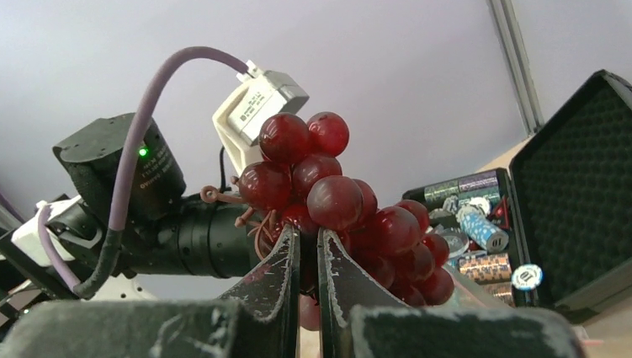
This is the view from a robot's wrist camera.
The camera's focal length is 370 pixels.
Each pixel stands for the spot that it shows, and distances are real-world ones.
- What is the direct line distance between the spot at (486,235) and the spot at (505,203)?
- 9 cm
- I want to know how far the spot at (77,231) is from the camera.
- 27 cm
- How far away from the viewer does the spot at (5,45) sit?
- 60 cm
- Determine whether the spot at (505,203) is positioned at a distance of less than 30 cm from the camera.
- no
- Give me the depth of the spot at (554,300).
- 44 cm
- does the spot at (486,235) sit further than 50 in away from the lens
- no
